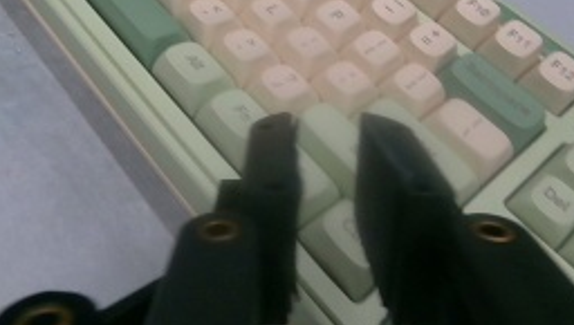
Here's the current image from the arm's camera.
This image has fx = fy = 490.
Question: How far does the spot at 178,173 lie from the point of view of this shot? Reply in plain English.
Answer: About 14.3 cm from the camera.

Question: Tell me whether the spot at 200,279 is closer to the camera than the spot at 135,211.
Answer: Yep.

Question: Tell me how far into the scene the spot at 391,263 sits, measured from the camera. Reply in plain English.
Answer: Somewhere near 8.1 cm.

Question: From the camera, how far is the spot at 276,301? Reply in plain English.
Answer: Looks like 8.2 cm.

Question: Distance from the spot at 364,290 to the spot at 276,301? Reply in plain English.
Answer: The distance is about 4.7 cm.

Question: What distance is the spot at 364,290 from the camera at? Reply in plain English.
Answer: It's 12.3 cm away.

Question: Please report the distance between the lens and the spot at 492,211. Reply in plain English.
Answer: Approximately 14.3 cm.

